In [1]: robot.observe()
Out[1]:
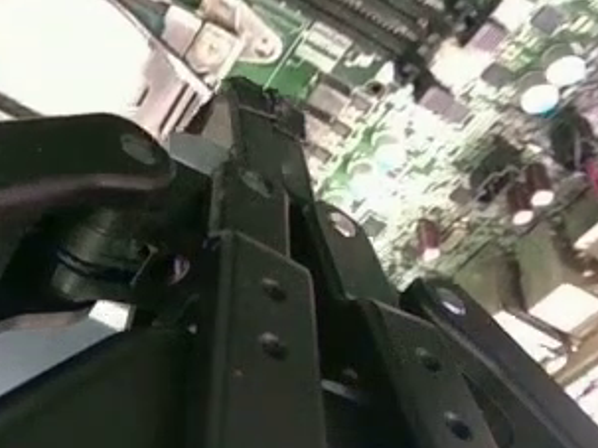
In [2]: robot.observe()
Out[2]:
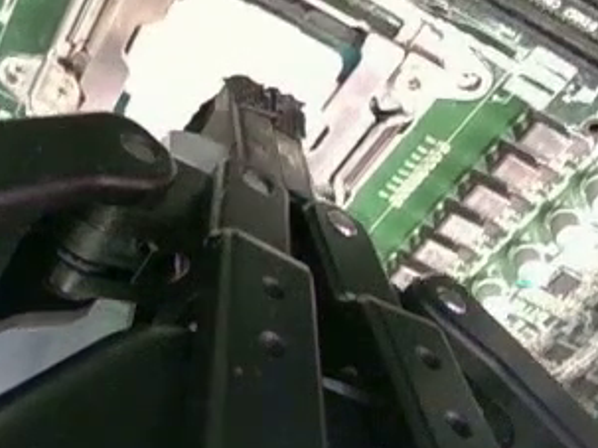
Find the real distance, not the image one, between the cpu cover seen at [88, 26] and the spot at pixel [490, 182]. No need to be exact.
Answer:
About 10 centimetres.
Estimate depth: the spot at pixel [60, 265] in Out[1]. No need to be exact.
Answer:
About 10 centimetres.
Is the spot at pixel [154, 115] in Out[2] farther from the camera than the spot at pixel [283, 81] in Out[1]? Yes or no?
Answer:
No.
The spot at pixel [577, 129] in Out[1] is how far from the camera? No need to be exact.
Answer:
About 21 centimetres.
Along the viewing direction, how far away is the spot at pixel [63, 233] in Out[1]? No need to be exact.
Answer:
About 10 centimetres.
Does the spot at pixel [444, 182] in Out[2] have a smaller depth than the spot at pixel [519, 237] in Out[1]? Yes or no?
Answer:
Yes.
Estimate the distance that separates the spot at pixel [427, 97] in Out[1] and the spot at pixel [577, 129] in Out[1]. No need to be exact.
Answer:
About 4 centimetres.
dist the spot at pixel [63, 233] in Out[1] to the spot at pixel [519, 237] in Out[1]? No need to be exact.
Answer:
About 17 centimetres.
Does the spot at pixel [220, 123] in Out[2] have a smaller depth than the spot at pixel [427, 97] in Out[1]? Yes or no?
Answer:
Yes.
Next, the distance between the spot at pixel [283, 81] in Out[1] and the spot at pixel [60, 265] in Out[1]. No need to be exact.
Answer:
About 12 centimetres.
